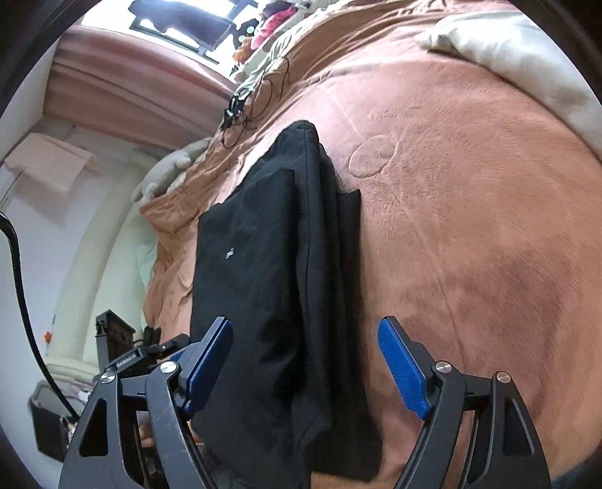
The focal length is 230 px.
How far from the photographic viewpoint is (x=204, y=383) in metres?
0.075

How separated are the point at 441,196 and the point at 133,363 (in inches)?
13.22

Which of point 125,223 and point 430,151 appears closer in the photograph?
point 430,151

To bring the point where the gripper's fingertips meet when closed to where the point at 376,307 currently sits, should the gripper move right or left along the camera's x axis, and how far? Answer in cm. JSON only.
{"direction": "right", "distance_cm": 4.5}

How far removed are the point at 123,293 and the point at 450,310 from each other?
1.519m

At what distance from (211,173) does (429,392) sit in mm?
902

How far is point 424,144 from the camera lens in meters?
0.145

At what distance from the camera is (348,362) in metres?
0.128

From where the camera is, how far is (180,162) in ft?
3.672

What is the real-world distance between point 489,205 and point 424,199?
0.046 metres

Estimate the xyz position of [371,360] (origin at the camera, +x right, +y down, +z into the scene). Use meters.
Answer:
(0.042, 0.060, 0.127)

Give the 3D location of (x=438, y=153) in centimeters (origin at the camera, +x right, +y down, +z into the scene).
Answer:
(9.7, -7.7, 13.3)

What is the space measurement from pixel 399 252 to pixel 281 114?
20.99 inches

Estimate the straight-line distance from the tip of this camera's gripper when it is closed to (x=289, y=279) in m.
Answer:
0.039

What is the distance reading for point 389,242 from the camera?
0.484ft

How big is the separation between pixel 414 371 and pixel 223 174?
823 millimetres

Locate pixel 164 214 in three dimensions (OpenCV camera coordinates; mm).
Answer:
(-709, -237, 1022)

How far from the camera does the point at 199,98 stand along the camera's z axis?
47.57 inches

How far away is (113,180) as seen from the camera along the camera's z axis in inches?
52.64

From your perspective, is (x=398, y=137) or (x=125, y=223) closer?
(x=398, y=137)

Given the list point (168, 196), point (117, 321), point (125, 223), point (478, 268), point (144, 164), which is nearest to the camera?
point (478, 268)

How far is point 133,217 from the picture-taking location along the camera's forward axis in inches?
51.58

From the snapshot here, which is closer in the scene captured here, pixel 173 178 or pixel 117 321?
pixel 117 321

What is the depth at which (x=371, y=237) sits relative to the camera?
16.2cm

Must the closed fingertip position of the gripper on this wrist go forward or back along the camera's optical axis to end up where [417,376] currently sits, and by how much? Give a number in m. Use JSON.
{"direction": "back", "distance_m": 0.061}

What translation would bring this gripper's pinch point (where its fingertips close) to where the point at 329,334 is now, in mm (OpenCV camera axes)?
(14, 7, 3)

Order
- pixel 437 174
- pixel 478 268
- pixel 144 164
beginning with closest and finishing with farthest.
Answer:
pixel 478 268, pixel 437 174, pixel 144 164
